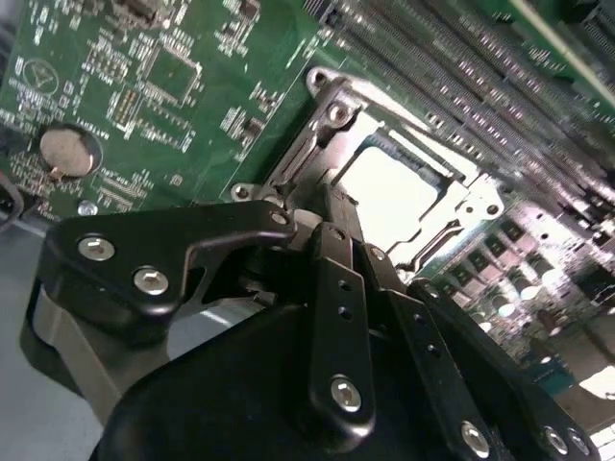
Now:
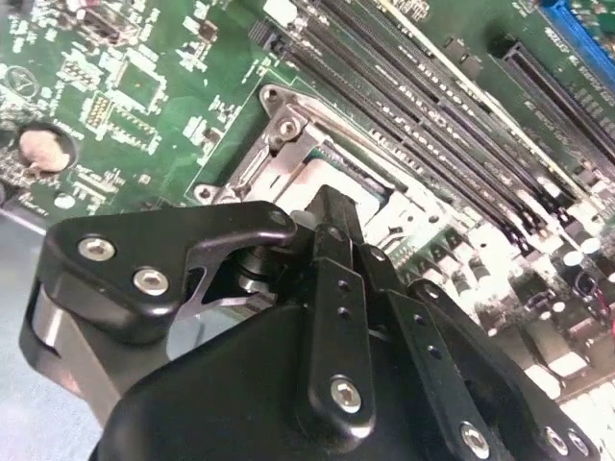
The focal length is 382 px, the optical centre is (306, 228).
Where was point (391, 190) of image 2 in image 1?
[449, 179]
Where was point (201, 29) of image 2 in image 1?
[242, 7]
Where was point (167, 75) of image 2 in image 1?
[204, 61]
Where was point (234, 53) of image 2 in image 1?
[279, 33]
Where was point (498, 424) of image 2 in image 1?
on the gripper
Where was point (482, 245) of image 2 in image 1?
[544, 236]
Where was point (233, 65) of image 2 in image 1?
[276, 47]
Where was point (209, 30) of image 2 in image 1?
[251, 8]
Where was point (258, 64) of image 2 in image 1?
[304, 45]
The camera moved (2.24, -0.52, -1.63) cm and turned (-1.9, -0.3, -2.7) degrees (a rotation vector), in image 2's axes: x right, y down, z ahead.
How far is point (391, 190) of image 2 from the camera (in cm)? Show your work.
In image 1: (449, 179)
Lens distortion: small
With the camera's turn undone = (449, 179) rotated by (1.9, 0.3, 2.7) degrees = (454, 173)
Disparity in x = 454 - 391 = 63 px
Pixels from centre = 454 - 306 = 148 px
Depth = (focal length × move right - pixels from centre × move ahead) / disparity = (382 × 2.24 - 148 × (-1.63)) / 63 = (855.68 - (-241.24)) / 63 = 1096.92 / 63 = 17.4 cm
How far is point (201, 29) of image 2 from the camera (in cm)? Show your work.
In image 1: (242, 7)
Lens distortion: small
With the camera's turn undone = (242, 7) rotated by (1.9, 0.3, 2.7) degrees = (254, -13)
Disparity in x = 254 - 201 = 53 px
Pixels from centre = 254 - 306 = -52 px
Depth = (focal length × move right - pixels from centre × move ahead) / disparity = (382 × 2.24 - (-52) × (-1.63)) / 53 = (855.68 - 84.76) / 53 = 770.92 / 53 = 14.5 cm
